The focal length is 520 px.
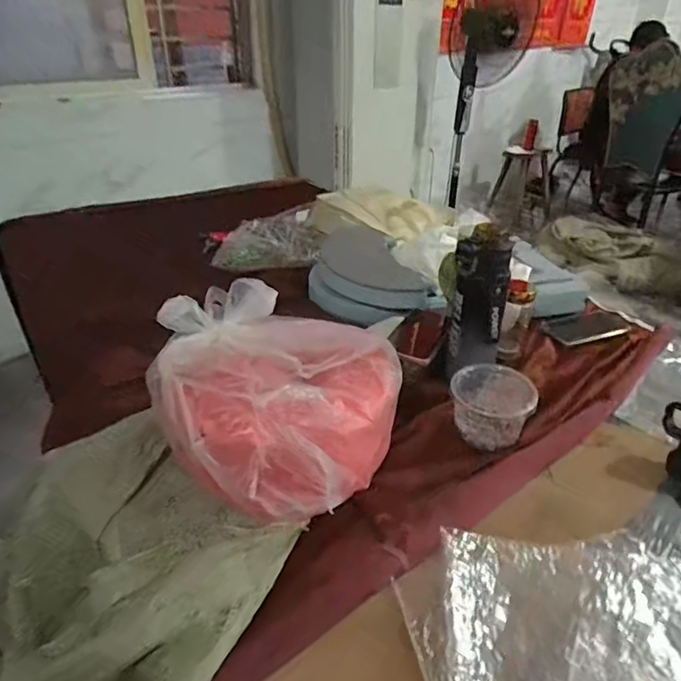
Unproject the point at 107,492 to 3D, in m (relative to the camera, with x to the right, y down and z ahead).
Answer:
(-0.297, 0.193, 0.666)

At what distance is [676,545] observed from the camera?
58.3cm

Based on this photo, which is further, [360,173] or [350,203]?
[360,173]

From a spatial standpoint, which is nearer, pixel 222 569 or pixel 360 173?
pixel 222 569

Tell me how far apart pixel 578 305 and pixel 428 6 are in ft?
5.311

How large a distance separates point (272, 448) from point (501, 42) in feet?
6.956

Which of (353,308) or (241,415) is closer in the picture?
(241,415)

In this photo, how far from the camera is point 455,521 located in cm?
61.4

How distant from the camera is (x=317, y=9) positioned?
75.74 inches

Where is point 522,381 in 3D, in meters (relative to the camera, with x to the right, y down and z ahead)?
(0.246, 0.056, 0.703)

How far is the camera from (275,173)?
2.297m

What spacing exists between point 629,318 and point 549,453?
0.431 metres

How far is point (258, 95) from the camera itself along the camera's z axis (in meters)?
2.365

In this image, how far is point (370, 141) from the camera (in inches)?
80.71

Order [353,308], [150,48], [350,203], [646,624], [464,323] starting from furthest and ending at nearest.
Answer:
[150,48]
[350,203]
[353,308]
[464,323]
[646,624]

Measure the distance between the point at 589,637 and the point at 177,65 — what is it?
2.458 m

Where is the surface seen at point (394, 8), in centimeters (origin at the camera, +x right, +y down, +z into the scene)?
(19.3, -118.8, 185.4)

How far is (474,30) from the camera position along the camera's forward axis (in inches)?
79.39

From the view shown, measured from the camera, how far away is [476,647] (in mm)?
492

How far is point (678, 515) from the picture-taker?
0.618m

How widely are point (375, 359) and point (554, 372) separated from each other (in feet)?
1.148

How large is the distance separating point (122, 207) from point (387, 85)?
130.3 centimetres

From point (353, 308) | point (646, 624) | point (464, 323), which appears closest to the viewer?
point (646, 624)
